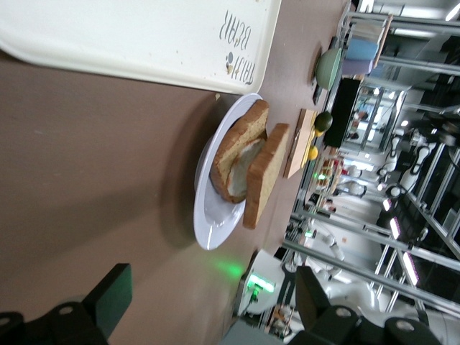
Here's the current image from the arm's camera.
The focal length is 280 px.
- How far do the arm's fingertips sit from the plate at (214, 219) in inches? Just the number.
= 8.8
